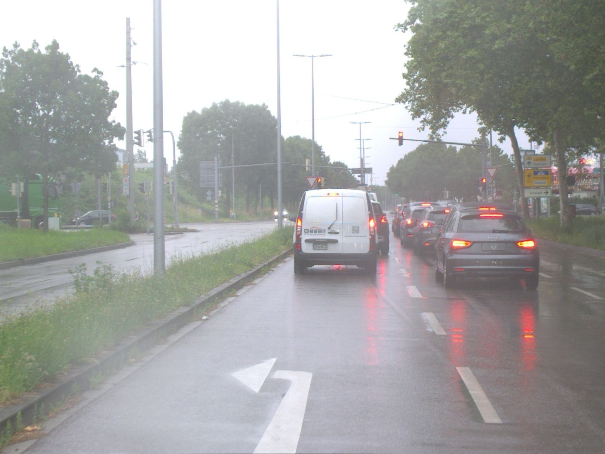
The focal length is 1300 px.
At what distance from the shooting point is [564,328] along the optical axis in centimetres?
6853

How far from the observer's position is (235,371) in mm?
11253

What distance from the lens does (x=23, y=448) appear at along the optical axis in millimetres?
7852

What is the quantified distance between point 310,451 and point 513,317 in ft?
50.3

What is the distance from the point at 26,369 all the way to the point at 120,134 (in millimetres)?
49654

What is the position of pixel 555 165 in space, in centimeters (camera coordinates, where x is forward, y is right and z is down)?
(6853, 1331, -320)

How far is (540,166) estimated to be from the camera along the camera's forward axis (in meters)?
68.7

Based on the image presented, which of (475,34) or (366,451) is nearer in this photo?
(366,451)

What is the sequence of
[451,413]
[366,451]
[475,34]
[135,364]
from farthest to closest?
1. [475,34]
2. [135,364]
3. [451,413]
4. [366,451]

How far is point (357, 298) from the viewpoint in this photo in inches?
1045

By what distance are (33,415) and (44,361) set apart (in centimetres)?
62

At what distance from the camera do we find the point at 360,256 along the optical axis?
87.2 feet

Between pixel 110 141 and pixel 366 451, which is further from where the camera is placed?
pixel 110 141

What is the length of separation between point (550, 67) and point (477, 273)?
83.6 ft

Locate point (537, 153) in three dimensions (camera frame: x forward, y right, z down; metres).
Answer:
(68.63, 12.40, -3.85)

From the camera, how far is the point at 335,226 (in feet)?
87.1

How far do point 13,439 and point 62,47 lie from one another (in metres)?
52.6

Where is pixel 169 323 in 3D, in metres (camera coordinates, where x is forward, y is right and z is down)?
(14.21, -1.46, 1.05)

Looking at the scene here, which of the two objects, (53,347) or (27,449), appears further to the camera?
(53,347)

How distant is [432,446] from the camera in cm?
802

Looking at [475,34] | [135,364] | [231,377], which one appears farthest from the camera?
[475,34]

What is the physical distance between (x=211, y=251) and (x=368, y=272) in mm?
3315

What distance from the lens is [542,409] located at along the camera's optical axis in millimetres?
9661
